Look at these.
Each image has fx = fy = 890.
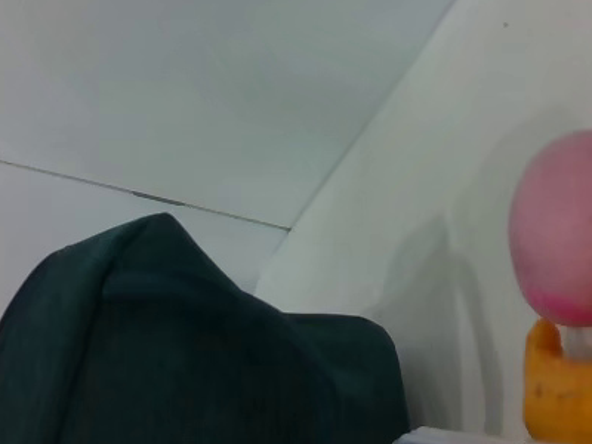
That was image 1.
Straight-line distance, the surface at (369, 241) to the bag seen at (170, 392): 26.7 cm.
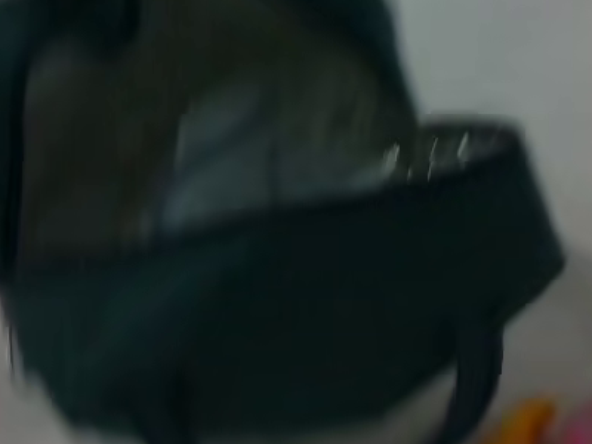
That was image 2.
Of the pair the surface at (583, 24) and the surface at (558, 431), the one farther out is the surface at (583, 24).
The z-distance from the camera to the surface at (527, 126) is 50.0 cm.
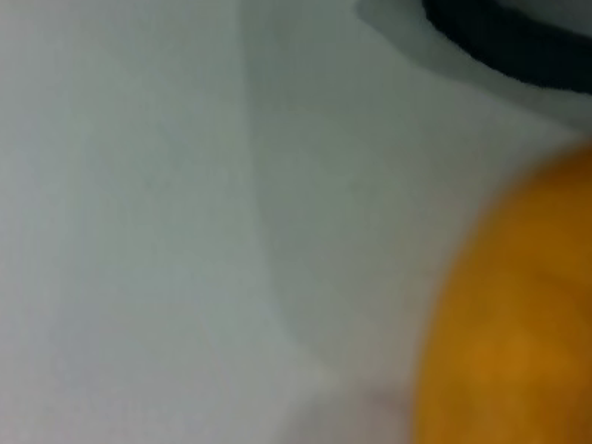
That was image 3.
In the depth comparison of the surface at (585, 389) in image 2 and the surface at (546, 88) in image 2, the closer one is the surface at (585, 389) in image 2.
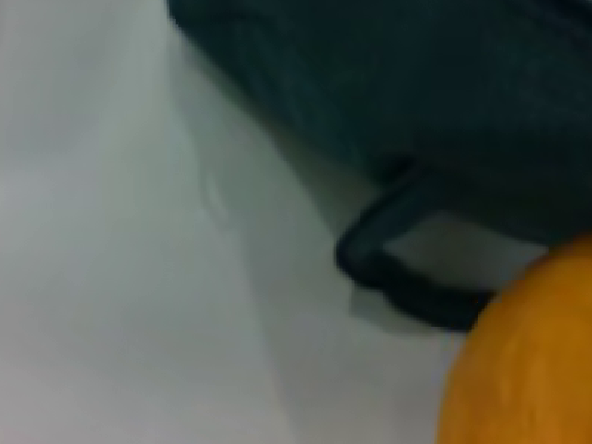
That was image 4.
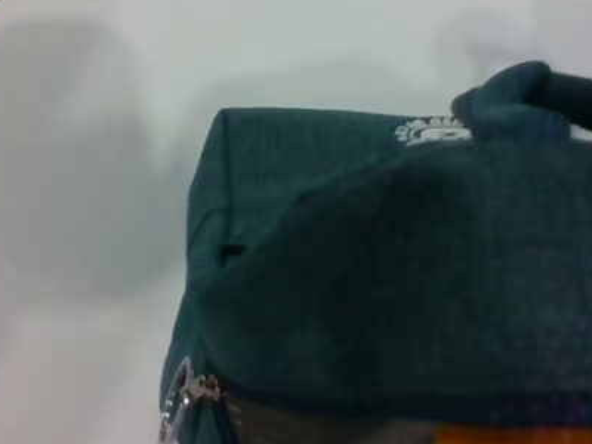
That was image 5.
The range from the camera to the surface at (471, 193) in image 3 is 22.7 cm.
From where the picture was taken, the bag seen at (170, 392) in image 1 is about 34.9 cm away.
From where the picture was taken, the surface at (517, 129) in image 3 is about 23.3 cm away.
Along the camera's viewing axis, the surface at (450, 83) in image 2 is 53.7 cm out.
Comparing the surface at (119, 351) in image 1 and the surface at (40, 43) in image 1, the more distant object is the surface at (40, 43) in image 1.
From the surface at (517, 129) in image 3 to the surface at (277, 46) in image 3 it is 6.7 cm.
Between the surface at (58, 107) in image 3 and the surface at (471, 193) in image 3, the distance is 10.3 cm.
